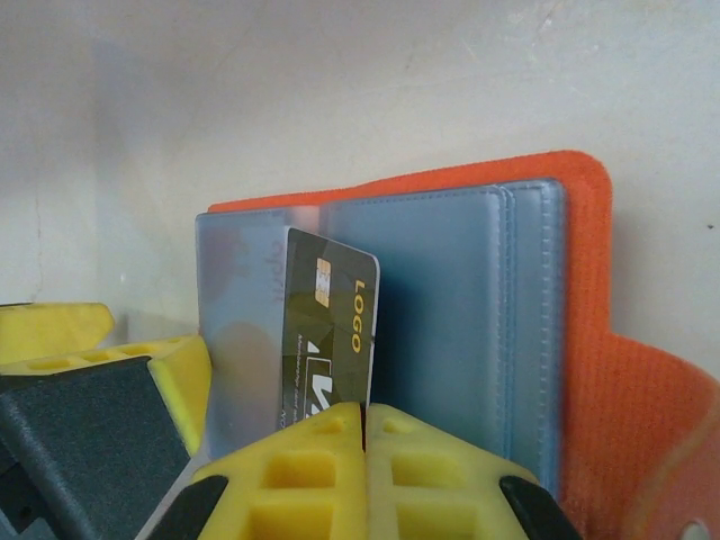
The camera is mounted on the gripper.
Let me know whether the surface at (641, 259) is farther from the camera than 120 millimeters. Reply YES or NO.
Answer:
NO
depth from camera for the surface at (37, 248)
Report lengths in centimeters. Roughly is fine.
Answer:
Roughly 35 centimeters from the viewpoint.
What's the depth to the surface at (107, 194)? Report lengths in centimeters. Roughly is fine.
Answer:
Around 25 centimeters.
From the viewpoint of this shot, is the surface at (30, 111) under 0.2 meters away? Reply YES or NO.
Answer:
NO
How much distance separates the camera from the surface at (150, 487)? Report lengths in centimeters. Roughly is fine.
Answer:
13 centimeters.
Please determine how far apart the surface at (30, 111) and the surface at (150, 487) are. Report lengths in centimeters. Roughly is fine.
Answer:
I get 36 centimeters.
